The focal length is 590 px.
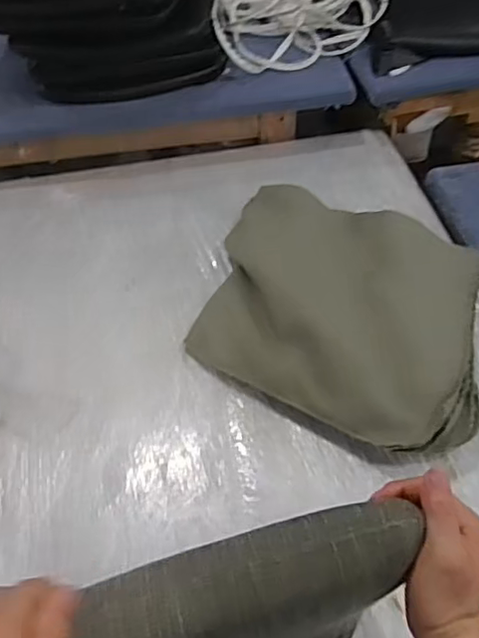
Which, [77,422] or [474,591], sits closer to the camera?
[474,591]

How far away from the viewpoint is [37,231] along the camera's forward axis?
1231mm

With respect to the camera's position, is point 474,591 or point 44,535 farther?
point 44,535

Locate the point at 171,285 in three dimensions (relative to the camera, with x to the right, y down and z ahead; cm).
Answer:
(-12.9, -6.5, 110.5)

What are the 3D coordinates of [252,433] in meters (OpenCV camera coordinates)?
(0.018, 0.174, 0.931)

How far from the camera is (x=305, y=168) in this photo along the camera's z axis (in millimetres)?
1321

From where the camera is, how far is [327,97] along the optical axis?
4.189 ft

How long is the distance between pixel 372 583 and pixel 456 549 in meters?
0.068

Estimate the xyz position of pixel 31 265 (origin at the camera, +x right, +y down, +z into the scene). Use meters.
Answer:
(-0.424, -0.110, 1.168)

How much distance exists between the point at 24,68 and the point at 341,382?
0.951 m

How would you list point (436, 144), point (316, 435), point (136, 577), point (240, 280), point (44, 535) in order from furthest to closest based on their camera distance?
point (436, 144), point (240, 280), point (316, 435), point (44, 535), point (136, 577)

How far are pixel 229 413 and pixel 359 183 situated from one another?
0.612 meters

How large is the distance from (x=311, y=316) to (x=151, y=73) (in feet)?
2.232

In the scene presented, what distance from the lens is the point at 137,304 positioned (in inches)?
42.41

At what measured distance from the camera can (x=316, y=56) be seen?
52.49 inches

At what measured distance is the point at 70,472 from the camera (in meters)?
0.892

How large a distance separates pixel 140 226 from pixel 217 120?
335 mm

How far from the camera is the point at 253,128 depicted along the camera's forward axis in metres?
1.352

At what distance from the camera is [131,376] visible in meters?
0.989

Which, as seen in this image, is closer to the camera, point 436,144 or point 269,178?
point 269,178

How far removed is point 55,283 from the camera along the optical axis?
1125mm

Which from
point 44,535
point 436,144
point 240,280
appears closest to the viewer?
point 44,535

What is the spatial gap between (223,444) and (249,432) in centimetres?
4.4
